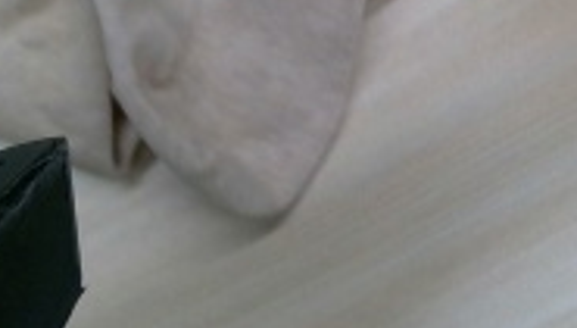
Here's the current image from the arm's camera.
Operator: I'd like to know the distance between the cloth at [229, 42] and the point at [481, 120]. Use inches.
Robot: 3.1
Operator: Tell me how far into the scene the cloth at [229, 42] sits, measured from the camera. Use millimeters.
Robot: 204
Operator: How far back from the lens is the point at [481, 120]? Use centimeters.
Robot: 19.6
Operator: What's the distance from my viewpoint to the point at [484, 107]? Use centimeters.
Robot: 19.7
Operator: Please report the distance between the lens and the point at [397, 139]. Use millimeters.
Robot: 197
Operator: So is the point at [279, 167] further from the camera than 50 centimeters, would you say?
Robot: no
